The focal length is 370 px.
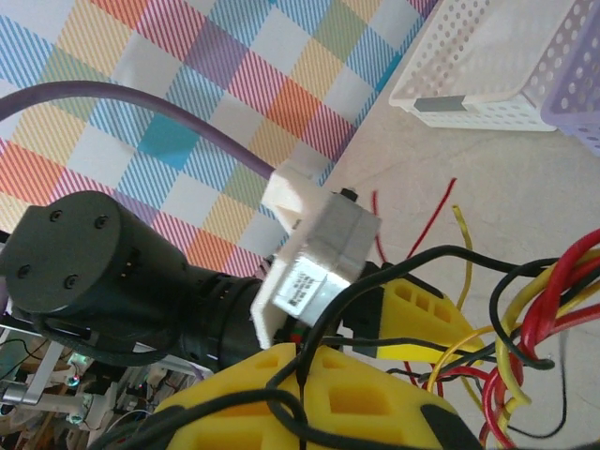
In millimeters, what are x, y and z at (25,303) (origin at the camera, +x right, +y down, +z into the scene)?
(-113, 32, 153)

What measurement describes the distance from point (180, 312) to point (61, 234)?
69 mm

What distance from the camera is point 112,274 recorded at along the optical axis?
151mm

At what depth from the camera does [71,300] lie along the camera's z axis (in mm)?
146

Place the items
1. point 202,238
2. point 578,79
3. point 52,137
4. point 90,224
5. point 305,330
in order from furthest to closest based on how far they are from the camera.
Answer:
point 202,238 > point 52,137 > point 578,79 > point 305,330 > point 90,224

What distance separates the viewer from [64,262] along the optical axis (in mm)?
157

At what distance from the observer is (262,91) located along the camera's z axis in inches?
27.72

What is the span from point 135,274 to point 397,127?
55.5 centimetres

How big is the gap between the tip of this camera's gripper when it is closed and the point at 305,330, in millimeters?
94

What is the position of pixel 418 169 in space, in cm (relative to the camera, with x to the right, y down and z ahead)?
(17.8, -8.3, 53.2)

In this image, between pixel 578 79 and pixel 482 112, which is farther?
pixel 482 112

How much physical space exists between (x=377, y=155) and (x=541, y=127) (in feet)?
0.920

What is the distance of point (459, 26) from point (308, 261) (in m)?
0.541

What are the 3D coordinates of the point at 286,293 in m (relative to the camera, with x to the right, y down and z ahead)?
(-0.004, 0.028, 0.154)

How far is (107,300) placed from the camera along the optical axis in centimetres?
15.4

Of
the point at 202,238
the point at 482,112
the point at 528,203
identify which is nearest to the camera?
the point at 528,203

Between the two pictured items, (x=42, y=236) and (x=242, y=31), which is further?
(x=242, y=31)

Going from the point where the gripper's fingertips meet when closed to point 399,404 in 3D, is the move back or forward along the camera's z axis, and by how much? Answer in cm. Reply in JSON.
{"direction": "back", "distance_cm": 2.9}

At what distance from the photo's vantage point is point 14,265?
0.164 m

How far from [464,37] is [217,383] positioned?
24.00 inches

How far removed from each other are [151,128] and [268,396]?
2.233 ft

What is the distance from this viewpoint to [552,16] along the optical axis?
1.461 feet

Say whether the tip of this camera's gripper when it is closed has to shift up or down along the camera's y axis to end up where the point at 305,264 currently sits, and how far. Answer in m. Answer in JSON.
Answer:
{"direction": "up", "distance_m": 0.021}

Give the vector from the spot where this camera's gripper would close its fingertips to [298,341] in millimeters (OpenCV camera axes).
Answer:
(0, 22, 89)

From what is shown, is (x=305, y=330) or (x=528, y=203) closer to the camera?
(x=305, y=330)

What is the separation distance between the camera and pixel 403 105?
488 mm

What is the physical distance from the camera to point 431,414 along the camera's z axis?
2.37 inches
